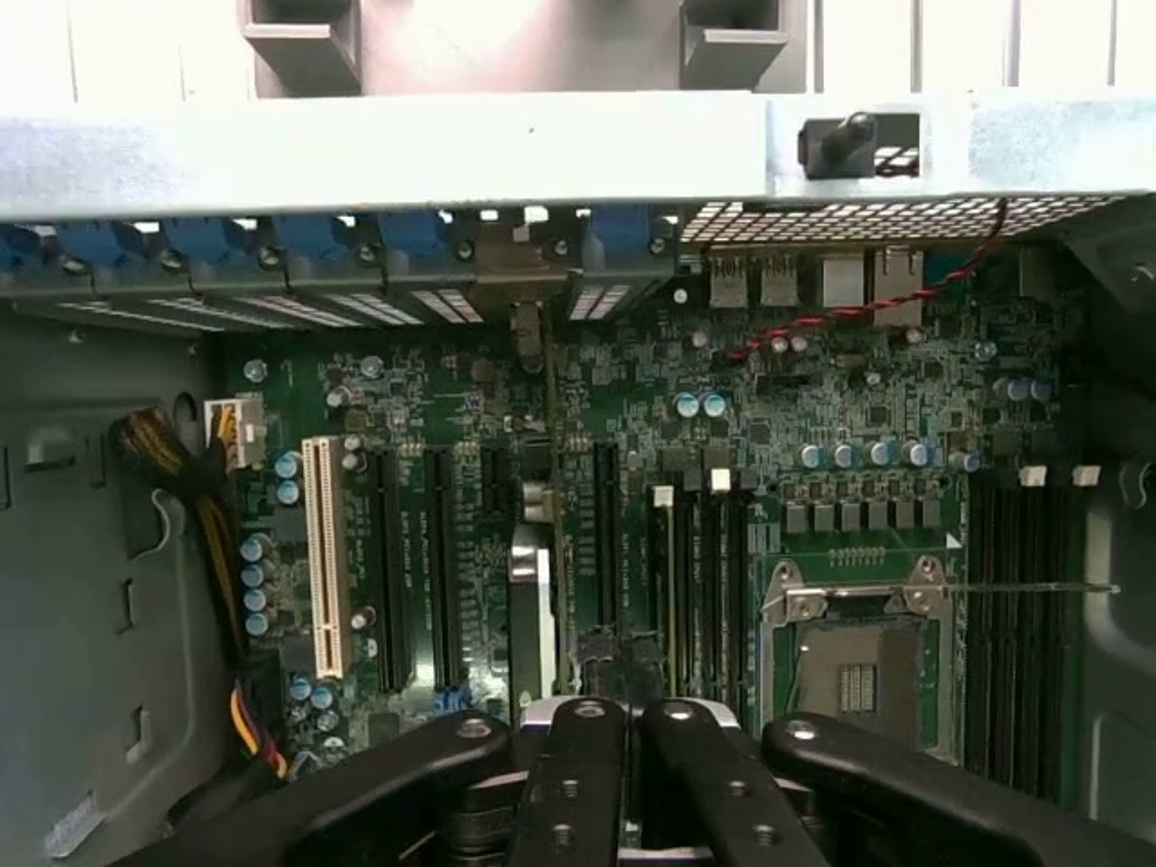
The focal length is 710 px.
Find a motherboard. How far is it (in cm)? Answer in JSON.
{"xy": [636, 506], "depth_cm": 26.5}
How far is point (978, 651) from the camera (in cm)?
27.2
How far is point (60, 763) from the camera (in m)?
0.173
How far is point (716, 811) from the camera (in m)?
0.079
